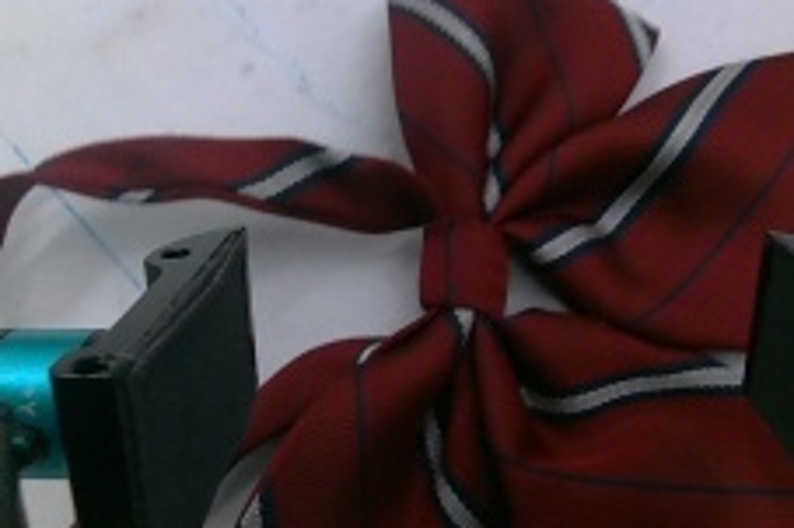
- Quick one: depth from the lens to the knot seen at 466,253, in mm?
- 133 mm
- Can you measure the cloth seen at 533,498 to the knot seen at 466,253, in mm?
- 42 mm
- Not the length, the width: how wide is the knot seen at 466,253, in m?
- 0.015 m
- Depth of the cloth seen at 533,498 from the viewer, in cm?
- 12.1 cm
